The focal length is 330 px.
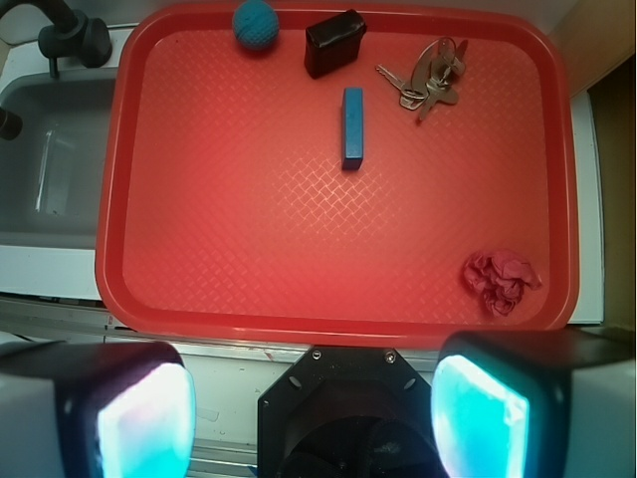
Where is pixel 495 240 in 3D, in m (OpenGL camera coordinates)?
(0.165, 0.003, -0.276)

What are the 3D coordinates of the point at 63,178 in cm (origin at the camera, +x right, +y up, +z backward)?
(-22.4, 6.1, -29.4)

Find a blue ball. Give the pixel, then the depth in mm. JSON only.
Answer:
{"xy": [257, 25], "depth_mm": 268}

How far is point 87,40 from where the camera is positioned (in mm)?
279

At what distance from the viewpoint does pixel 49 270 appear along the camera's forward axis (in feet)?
0.936

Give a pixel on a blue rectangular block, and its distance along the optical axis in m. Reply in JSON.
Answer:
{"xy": [353, 127], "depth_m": 0.257}

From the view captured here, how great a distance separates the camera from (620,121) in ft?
0.849

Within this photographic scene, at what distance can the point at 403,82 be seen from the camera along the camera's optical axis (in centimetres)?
28.9

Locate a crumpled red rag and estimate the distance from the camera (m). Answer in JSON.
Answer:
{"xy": [501, 280], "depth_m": 0.259}

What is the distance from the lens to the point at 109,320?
0.280 meters

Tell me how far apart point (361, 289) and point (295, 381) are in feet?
0.298

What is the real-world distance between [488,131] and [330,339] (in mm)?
227

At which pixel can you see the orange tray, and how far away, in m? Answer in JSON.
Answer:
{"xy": [230, 249], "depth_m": 0.280}

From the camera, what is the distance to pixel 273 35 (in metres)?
0.279

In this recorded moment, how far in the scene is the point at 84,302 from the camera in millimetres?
284

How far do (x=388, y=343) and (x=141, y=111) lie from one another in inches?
11.67

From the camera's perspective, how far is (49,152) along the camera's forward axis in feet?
0.974

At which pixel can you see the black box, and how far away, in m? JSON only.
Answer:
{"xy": [335, 43], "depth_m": 0.257}

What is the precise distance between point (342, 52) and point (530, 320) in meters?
0.277
